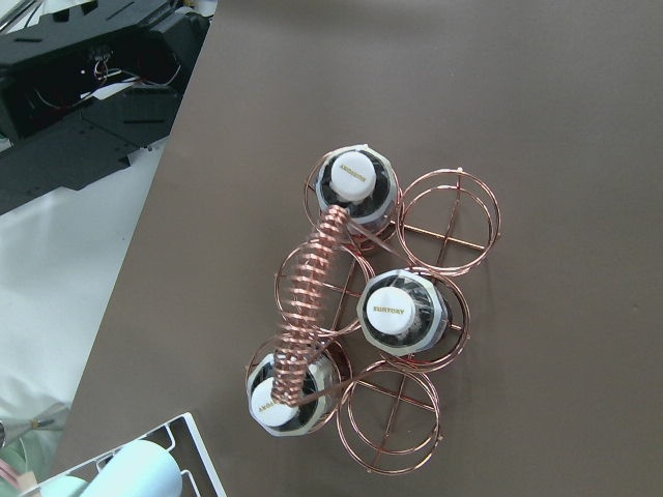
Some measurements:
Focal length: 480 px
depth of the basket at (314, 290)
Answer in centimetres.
Approx. 26.7 cm
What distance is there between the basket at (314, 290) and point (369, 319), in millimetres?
Approx. 61 mm
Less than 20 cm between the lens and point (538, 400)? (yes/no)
No
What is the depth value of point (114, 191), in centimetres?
Approx. 73.6 cm
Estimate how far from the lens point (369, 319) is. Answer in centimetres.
Approx. 31.2 cm
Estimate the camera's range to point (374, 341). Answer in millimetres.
Approx. 346 mm
